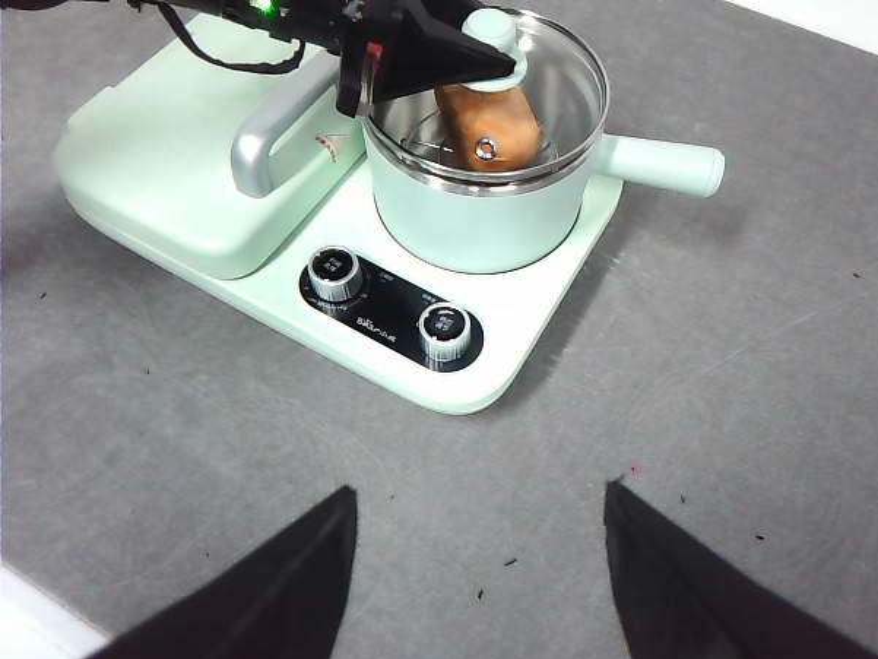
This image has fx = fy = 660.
How far should the hand move laterally to line up with the potato at (485, 126)? A rough figure will do.
My estimate is 4 mm to the right.
Project the fingertip-to-potato at (485, 126) vector onto the approach axis: how long is it? A rough figure will do.
Around 331 mm to go.
Determine, in the wrist camera frame, whether the TCP must shift up or down to point straight at the potato at (485, 126).
Up from the camera's view.
